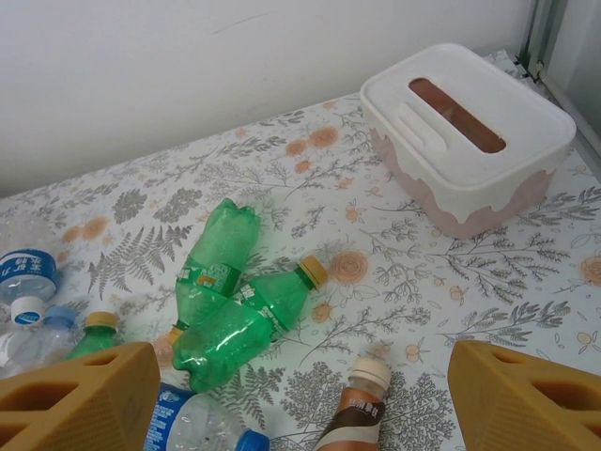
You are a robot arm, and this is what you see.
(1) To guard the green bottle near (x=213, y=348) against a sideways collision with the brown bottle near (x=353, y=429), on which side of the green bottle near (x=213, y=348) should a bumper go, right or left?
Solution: right
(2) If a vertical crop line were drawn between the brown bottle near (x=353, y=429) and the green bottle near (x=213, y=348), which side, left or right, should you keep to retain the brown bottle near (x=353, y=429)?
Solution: right
